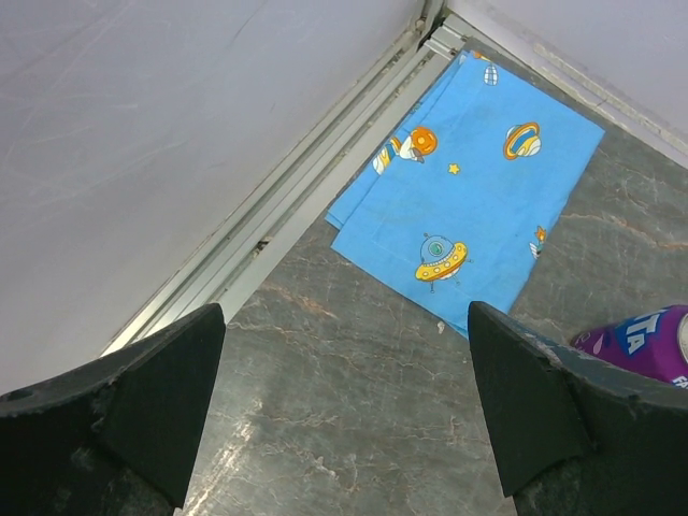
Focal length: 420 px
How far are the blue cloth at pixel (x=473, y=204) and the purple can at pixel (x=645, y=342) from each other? Roughly 18.0 cm.
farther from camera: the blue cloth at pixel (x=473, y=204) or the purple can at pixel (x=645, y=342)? The blue cloth.
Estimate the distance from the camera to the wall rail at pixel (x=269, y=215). Roughly 38.6 cm.
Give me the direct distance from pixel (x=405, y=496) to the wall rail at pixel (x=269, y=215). Roughly 25.9 cm.
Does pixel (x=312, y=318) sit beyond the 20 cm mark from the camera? Yep.
